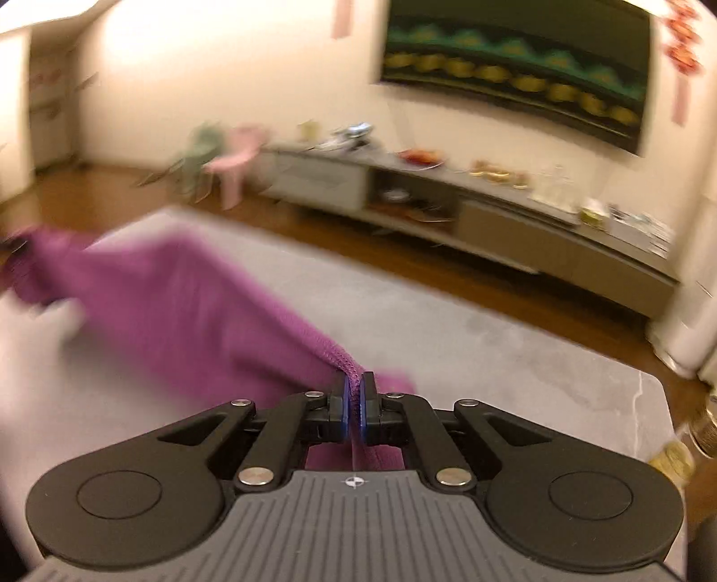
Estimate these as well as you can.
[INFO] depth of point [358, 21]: 1.4 metres
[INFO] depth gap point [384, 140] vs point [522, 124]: 0.4 metres
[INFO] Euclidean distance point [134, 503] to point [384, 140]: 2.0 metres
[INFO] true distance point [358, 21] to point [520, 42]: 0.9 metres
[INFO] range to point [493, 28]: 1.1 metres
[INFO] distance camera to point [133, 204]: 2.0 metres
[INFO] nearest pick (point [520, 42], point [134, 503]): Point [134, 503]
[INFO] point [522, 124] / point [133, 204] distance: 2.6 metres
